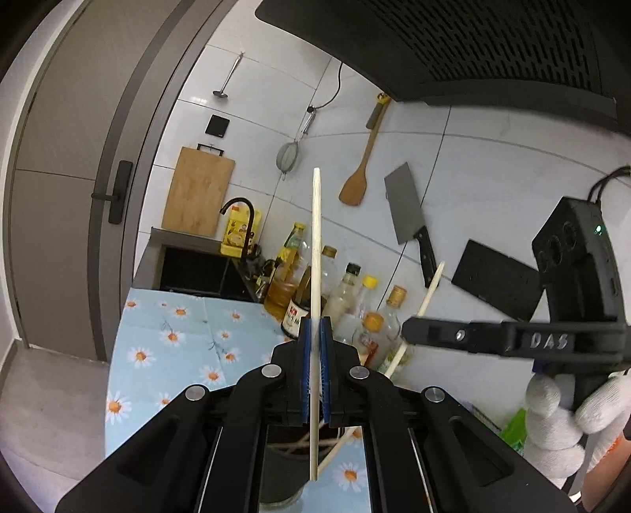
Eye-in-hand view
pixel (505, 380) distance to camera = 28.2 cm
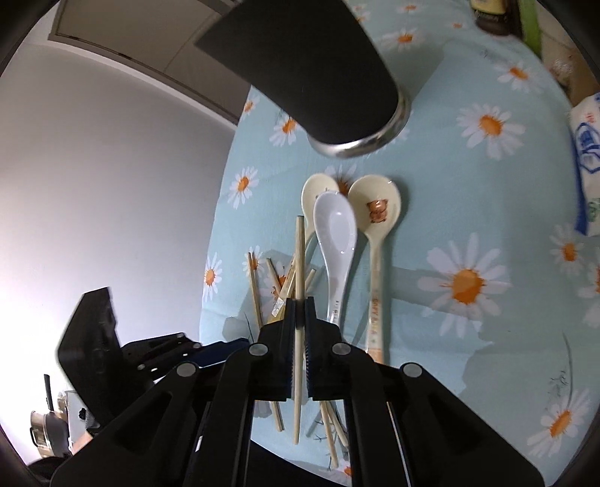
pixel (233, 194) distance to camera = 30.5 cm
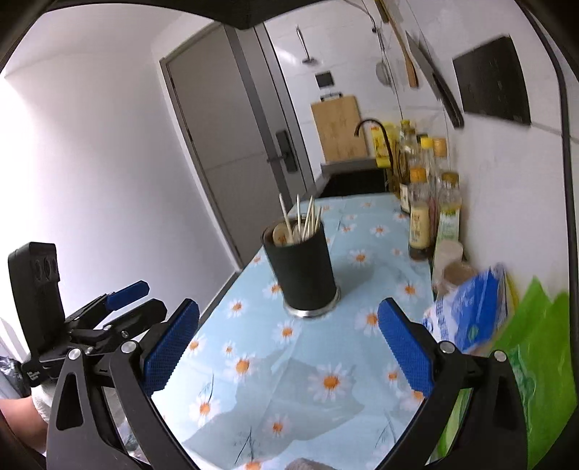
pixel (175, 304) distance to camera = 151.7 cm
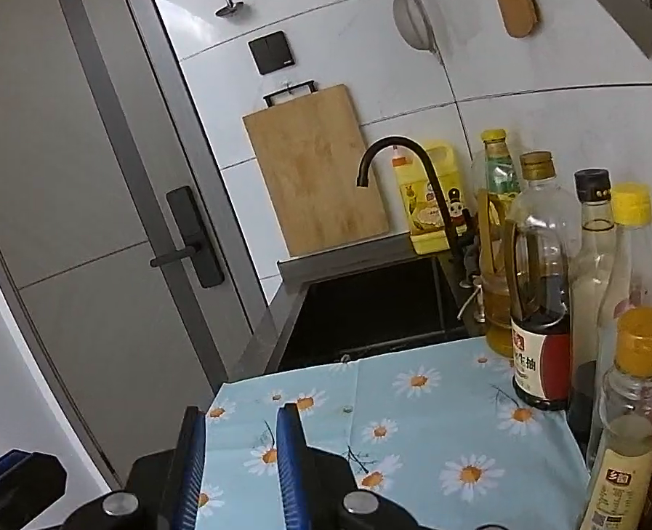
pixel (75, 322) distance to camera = 129.8 cm
